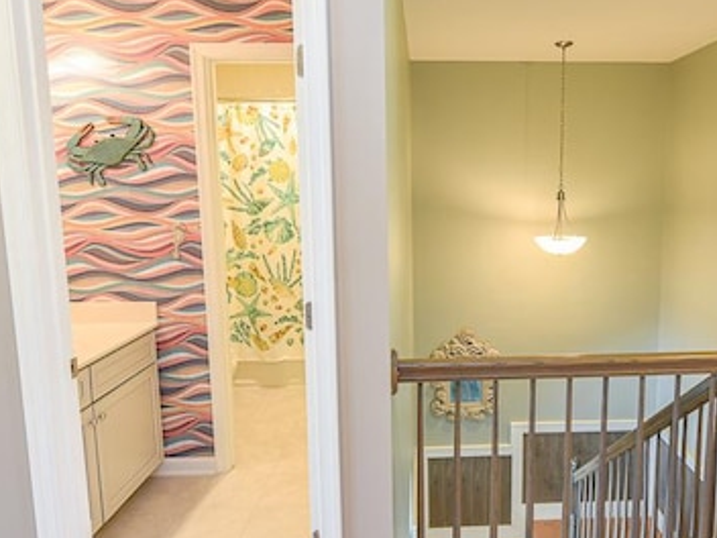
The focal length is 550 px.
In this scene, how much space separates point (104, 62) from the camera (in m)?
2.79

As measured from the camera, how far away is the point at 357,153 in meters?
1.45

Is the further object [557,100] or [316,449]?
[557,100]

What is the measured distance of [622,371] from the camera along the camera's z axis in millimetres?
1560

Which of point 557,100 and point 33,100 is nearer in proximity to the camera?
point 33,100

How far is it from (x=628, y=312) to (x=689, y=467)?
1.27m

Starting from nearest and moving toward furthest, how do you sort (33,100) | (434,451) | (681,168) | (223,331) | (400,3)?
(33,100), (400,3), (223,331), (681,168), (434,451)

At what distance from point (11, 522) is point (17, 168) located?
0.99 meters

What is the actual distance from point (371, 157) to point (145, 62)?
1.81 m

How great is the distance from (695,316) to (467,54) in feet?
8.52

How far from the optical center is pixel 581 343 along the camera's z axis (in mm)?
4483

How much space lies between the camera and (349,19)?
140cm

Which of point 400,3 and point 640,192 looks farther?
point 640,192

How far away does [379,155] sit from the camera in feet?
4.73

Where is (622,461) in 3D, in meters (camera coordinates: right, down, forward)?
(1.51, 1.09, 2.96)

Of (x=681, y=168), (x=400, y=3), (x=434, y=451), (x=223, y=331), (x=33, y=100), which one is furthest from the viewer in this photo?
(x=434, y=451)

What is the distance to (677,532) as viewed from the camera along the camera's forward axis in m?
1.84

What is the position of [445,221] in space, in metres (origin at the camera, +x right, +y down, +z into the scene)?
(0.74, -0.40, 4.42)

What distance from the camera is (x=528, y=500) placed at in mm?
1774

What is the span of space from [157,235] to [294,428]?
4.85 ft

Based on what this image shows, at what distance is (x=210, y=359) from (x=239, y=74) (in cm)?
243

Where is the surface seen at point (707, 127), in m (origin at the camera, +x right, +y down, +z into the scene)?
(2.48, -1.00, 3.49)

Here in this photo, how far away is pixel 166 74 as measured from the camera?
109 inches
